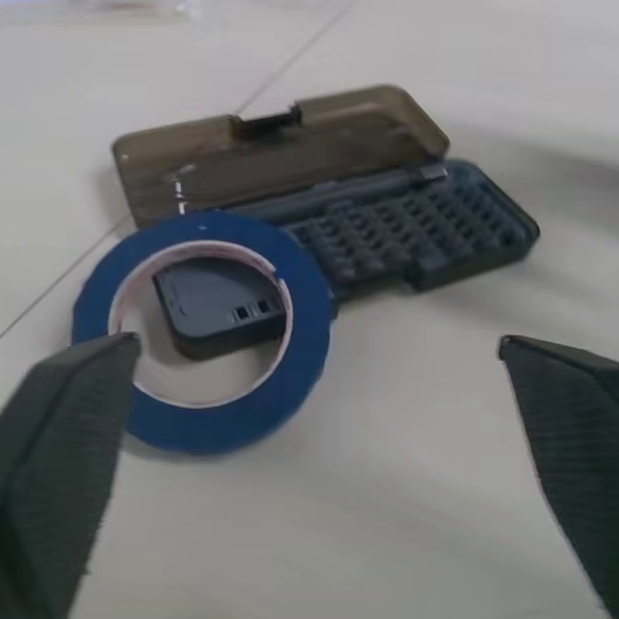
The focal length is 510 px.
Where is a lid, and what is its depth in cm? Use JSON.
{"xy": [219, 161], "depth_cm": 32.0}
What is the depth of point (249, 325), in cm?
23.0
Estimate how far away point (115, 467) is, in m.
0.09
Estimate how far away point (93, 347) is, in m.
0.09
